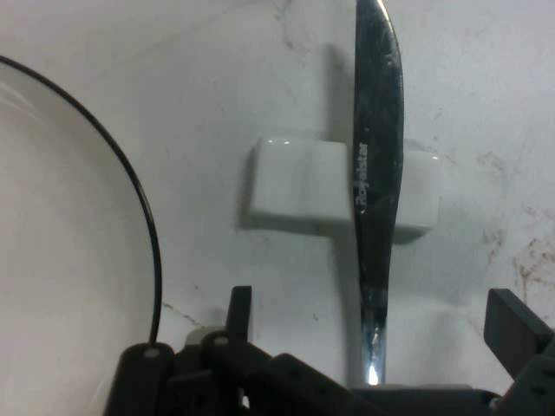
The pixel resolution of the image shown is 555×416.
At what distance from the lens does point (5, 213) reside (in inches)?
8.12

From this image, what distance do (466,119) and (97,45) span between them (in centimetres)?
15.4

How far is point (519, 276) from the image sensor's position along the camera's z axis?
210 millimetres

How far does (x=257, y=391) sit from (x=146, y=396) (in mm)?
23

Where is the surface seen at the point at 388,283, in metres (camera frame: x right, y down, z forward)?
(0.041, 0.029, 0.195)

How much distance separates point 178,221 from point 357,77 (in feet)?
0.291

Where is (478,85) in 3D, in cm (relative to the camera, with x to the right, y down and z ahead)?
(8.2, -5.0, 21.7)

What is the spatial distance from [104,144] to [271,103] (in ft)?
0.224

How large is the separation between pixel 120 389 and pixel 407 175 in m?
0.131

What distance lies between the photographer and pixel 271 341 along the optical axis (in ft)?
0.677

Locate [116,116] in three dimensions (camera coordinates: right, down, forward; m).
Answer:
(-0.065, -0.037, 0.213)

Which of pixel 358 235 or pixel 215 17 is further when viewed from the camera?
pixel 215 17

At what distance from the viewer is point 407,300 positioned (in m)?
0.209

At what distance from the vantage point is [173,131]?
0.213 meters

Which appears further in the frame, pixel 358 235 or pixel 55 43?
pixel 55 43

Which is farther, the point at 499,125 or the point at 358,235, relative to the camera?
the point at 499,125

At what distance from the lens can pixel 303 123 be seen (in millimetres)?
214

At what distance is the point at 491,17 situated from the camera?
22.0 centimetres

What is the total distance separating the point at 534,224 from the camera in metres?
0.212

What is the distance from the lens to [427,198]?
0.198 m

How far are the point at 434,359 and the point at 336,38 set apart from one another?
135 mm
